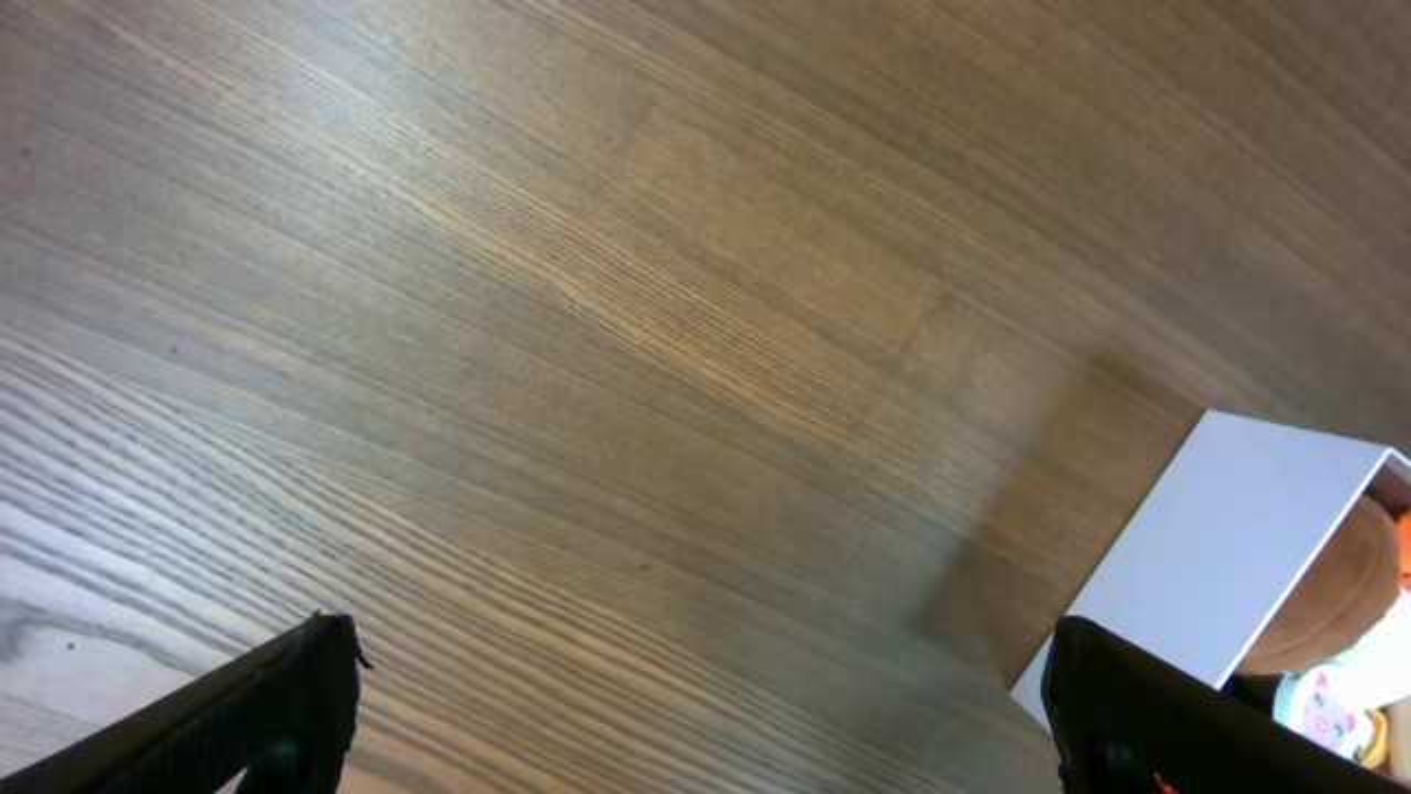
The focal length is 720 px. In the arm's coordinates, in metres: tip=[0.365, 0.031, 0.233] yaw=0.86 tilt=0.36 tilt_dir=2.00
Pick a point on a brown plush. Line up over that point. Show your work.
Brown plush: pixel (1334, 607)
Where the gripper would land: (625, 400)
Gap right in the image ≈ 0.304 m
Gap up in the image ≈ -0.083 m
Image right, in the arm's axes = (cos(yaw), sin(yaw)) = (cos(0.86), sin(0.86)) = (0.652, 0.758)
Image up, in the arm's axes = (-sin(yaw), cos(yaw)) = (-0.758, 0.652)
Move = gap right × image right + gap up × image up = 0.304 × (0.652, 0.758) + (-0.083) × (-0.758, 0.652) = (0.261, 0.176) m
Target = tip + move = (0.365, 0.031) + (0.261, 0.176) = (0.626, 0.207) m
Distance to move = √(0.261² + 0.176²) = 0.315 m
Lined up to begin with (within 0.02 m)? 0.315 ≥ 0.02, so no
